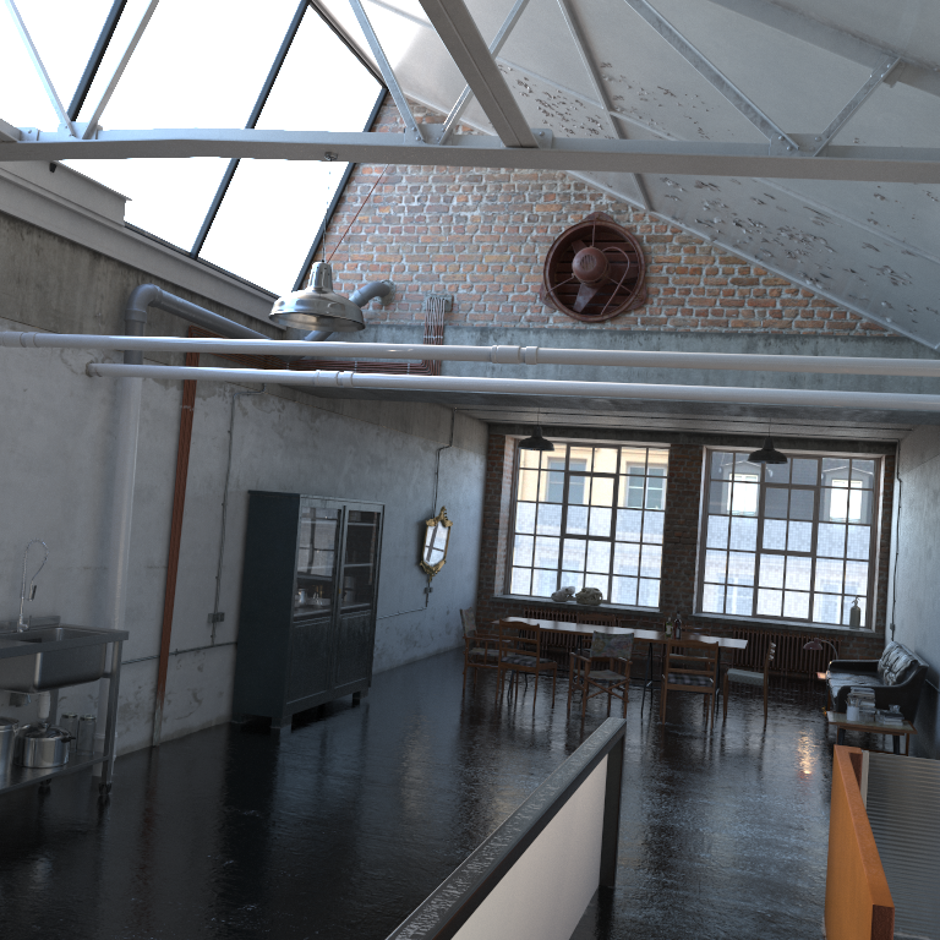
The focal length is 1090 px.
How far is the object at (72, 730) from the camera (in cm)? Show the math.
Endpoints: (73, 713), (71, 751)
Physical size: about 27.4 cm
Apparent size = sqrt((73 - 71)^2 + (751 - 713)^2) = 38 px
Distance = focal length * physical size / apparent size = 1090 * 27.4 / 38 = 785.9 cm
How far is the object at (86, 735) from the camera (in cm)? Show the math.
Endpoints: (87, 714), (84, 754)
Physical size: about 28.7 cm
Apparent size = sqrt((87 - 84)^2 + (754 - 714)^2) = 40 px
Distance = focal length * physical size / apparent size = 1090 * 28.7 / 40 = 782.1 cm
